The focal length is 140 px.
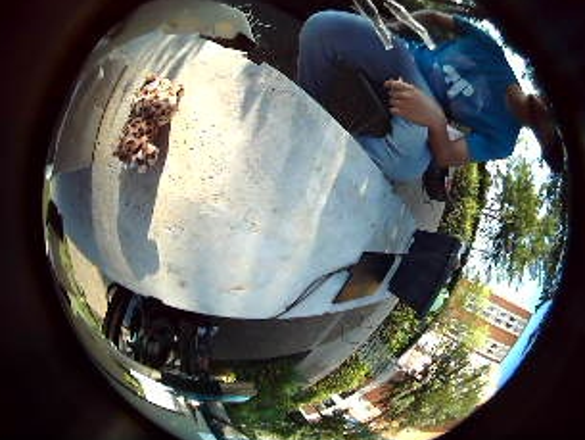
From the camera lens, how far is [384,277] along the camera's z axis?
2.143 ft

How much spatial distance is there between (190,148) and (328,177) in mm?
292

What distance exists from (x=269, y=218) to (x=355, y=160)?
0.892 ft

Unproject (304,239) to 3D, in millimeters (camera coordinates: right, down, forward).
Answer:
(27, 47, 350)

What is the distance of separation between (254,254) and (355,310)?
2.21 m

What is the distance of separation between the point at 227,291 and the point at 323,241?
0.27 m

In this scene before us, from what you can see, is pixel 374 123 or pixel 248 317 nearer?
pixel 248 317

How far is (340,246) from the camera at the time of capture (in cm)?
41.8

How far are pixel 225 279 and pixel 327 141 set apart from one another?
391 mm

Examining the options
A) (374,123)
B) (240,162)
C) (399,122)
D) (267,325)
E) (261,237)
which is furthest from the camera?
(267,325)

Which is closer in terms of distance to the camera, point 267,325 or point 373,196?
point 373,196

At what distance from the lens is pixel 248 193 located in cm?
26.3

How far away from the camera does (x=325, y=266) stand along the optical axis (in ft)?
1.37

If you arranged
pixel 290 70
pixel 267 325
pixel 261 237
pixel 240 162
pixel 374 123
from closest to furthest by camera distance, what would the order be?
pixel 240 162, pixel 261 237, pixel 290 70, pixel 374 123, pixel 267 325

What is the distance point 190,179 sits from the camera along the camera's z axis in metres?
0.21

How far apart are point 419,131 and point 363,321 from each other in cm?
308.9

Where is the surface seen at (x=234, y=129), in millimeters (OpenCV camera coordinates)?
(-105, -154, 214)

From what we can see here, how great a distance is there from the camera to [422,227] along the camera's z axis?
188.9 centimetres

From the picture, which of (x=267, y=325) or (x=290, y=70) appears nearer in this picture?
(x=290, y=70)

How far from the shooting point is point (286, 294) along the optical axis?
1.316 ft

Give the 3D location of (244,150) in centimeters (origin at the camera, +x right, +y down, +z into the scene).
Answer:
(-8.8, -12.1, 23.4)

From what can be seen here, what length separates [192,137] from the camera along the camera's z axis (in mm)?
190

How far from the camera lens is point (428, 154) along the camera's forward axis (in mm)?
290
